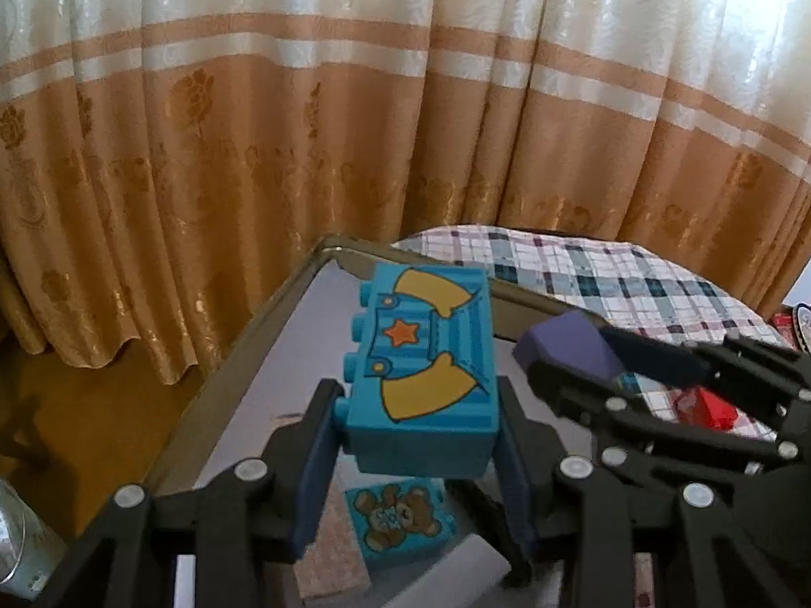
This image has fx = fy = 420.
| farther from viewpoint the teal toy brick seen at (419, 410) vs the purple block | purple block |
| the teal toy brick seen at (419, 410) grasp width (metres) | 0.041 |
